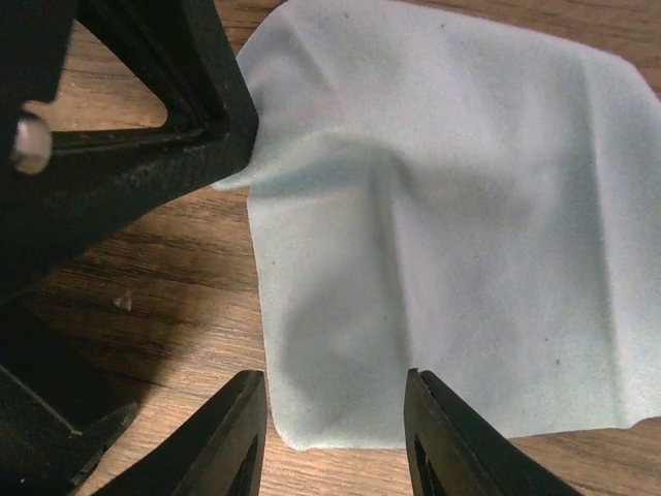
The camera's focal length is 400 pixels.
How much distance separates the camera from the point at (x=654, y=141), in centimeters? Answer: approximately 9.4 cm
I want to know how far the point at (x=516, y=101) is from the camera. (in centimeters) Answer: approximately 9.7 cm
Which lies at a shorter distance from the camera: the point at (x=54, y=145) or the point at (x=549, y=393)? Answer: the point at (x=54, y=145)
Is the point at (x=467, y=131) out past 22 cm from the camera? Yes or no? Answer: no
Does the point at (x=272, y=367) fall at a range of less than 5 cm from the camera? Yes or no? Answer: no
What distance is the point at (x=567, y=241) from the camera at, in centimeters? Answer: approximately 9.9 cm
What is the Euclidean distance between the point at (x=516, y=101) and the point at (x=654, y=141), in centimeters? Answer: approximately 3.3 cm
